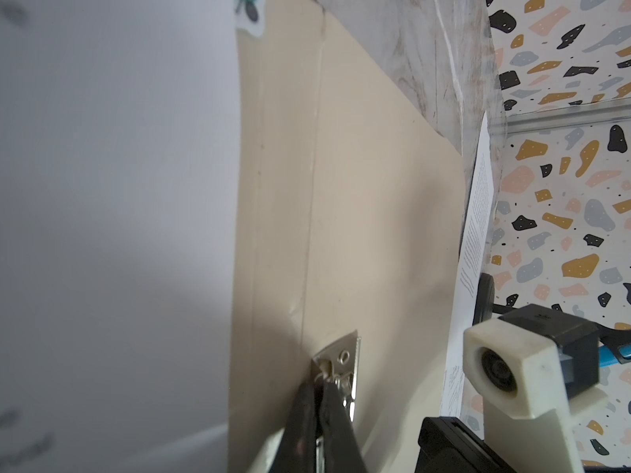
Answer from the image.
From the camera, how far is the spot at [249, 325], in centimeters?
It's about 7.4 cm away.

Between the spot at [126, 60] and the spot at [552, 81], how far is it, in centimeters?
Around 61.3 cm, point to point.

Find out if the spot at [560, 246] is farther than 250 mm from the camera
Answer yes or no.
Yes.

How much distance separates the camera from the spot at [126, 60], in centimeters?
4.9 cm from the camera.

